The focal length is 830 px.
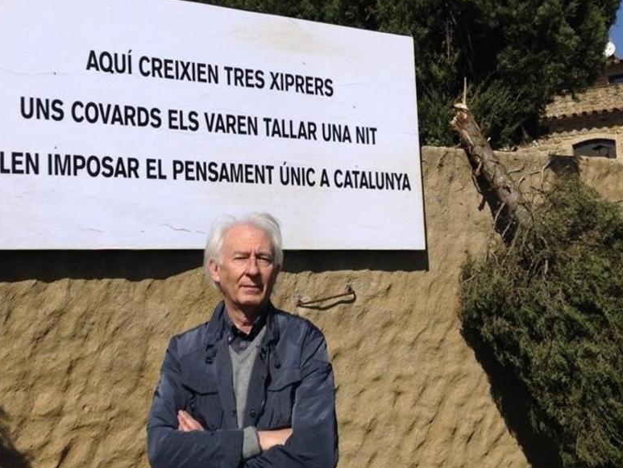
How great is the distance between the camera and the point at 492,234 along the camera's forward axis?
505 centimetres

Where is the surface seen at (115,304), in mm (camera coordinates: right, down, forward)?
(-884, 319, 3718)

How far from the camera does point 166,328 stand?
386 cm

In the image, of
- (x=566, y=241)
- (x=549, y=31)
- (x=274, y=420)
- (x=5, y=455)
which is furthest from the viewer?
(x=549, y=31)

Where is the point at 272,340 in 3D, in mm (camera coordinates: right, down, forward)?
(-105, 281, 2197)

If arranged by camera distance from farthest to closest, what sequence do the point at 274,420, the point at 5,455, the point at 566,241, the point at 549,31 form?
1. the point at 549,31
2. the point at 566,241
3. the point at 5,455
4. the point at 274,420

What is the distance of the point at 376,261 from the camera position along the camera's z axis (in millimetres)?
4581

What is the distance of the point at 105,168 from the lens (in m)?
3.61

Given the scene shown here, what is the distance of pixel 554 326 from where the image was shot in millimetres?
4502

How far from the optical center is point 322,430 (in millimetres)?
2074

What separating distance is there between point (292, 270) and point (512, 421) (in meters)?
1.78

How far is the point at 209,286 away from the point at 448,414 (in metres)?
1.68

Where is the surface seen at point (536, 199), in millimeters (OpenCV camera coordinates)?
(1381, -212, 5237)

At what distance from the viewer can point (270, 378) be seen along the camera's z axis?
84.5 inches

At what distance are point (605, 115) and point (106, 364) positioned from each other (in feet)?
55.3

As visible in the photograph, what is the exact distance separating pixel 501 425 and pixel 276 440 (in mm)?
3279

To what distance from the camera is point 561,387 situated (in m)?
4.51

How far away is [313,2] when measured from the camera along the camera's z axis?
7015 mm

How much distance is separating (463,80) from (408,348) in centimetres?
282

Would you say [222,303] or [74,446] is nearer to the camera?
[222,303]

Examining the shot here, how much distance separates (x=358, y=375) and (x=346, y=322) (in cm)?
29

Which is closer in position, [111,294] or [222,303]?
[222,303]

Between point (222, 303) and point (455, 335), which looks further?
point (455, 335)
